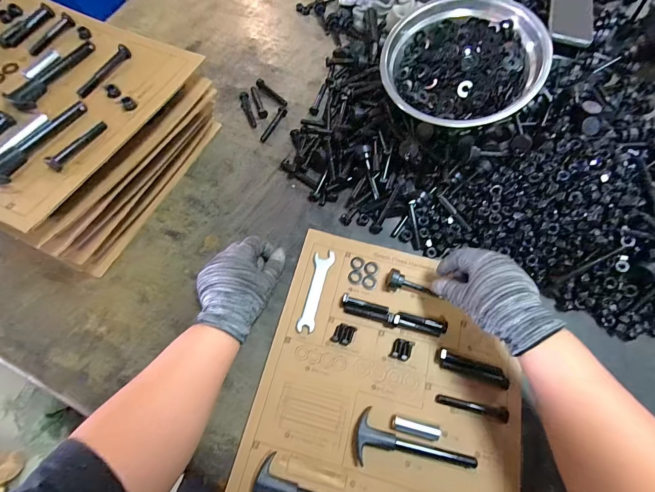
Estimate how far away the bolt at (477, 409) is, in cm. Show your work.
Opposite edges: (436, 395), (509, 417)
Real size across the line of sight ≈ 8.7 cm
Size in the image = sqrt((509 - 436)^2 + (417 - 395)^2) = 76 px
Focal length ≈ 320 px
Distance = focal length * real size / size in the image = 320 * 8.7 / 76 = 36.6 cm
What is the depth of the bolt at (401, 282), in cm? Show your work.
Opposite edges: (386, 289), (438, 296)
Real size across the line of sight ≈ 7.1 cm
Size in the image = sqrt((438 - 386)^2 + (296 - 289)^2) = 52 px
Distance = focal length * real size / size in the image = 320 * 7.1 / 52 = 43.7 cm
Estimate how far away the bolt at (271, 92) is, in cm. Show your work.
Opposite edges: (256, 80), (285, 106)
Real size across the line of sight ≈ 6.9 cm
Size in the image = sqrt((285 - 256)^2 + (106 - 80)^2) = 39 px
Distance = focal length * real size / size in the image = 320 * 6.9 / 39 = 56.6 cm
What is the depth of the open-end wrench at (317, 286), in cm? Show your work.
Opposite edges: (329, 250), (308, 333)
Real size across the line of sight ≈ 11.4 cm
Size in the image = sqrt((329 - 308)^2 + (333 - 250)^2) = 86 px
Distance = focal length * real size / size in the image = 320 * 11.4 / 86 = 42.4 cm
